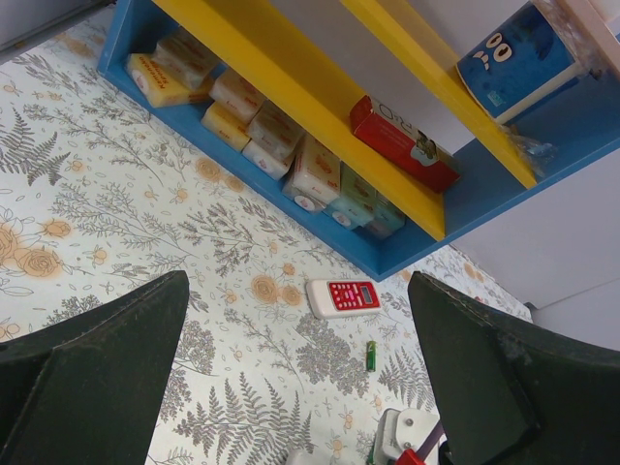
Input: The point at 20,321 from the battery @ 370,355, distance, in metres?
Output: 0.405 meters
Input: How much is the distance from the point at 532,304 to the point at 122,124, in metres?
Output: 1.043 meters
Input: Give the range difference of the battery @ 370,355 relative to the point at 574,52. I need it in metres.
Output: 0.143 meters
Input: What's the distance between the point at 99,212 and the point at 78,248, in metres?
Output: 0.047 meters
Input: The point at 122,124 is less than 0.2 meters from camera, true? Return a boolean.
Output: false
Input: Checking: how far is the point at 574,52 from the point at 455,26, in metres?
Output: 0.247 meters
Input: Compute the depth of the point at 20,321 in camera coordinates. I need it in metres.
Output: 0.307 meters
